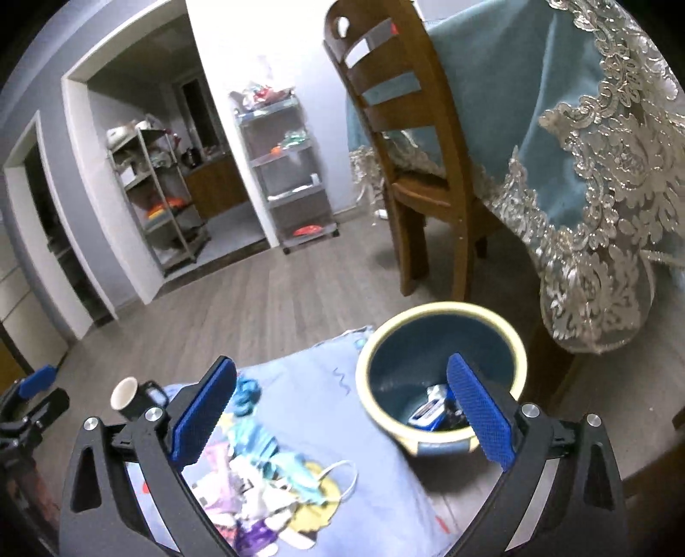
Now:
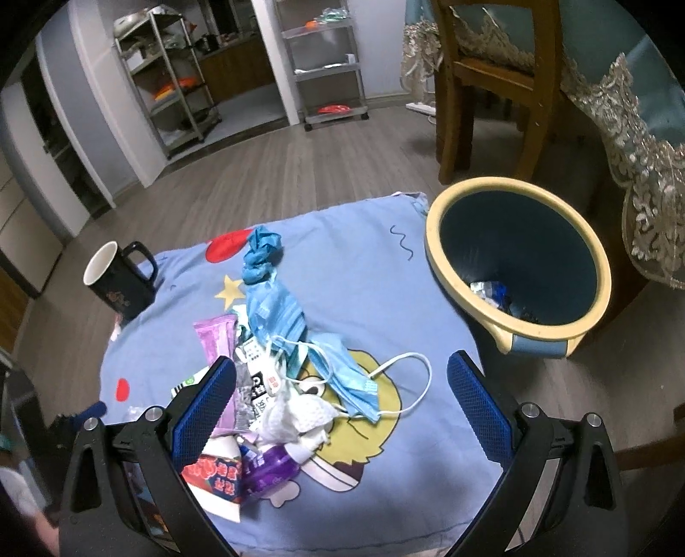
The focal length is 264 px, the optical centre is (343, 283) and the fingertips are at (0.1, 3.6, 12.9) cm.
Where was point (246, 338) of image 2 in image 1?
[236, 455]
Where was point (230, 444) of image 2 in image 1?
[228, 518]
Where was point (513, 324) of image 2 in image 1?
[417, 435]
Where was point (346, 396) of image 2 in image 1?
[300, 489]
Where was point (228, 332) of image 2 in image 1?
[224, 451]
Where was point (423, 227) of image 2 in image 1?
[356, 369]
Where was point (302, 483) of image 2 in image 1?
[279, 544]
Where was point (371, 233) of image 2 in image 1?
[320, 375]
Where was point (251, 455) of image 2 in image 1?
[244, 526]
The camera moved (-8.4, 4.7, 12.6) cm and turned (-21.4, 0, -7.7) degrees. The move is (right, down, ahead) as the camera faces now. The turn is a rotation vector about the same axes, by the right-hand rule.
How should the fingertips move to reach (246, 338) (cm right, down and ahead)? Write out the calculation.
Same point in image 1: (236, 455)
Lens distortion: too large to triangulate
Estimated depth: about 22.9 cm
Right of the camera: about -8.9 cm
Down from the camera: about 5.1 cm
From the fingertips = (right, down, depth) - fingertips = (-8.9, 5.1, 22.9) - (0.1, 3.6, 12.9) = (-9.0, 1.5, 10.0) cm
Between the fingers? no
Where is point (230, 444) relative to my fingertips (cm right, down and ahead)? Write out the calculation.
Same point in image 1: (228, 518)
Lens distortion: too large to triangulate
Estimated depth: about 17.3 cm
Right of the camera: about -9.3 cm
Down from the camera: about 13.3 cm
From the fingertips = (right, down, depth) - fingertips = (-9.3, 13.3, 17.3) - (0.1, 3.6, 12.9) = (-9.4, 9.7, 4.4) cm
Between the fingers? no
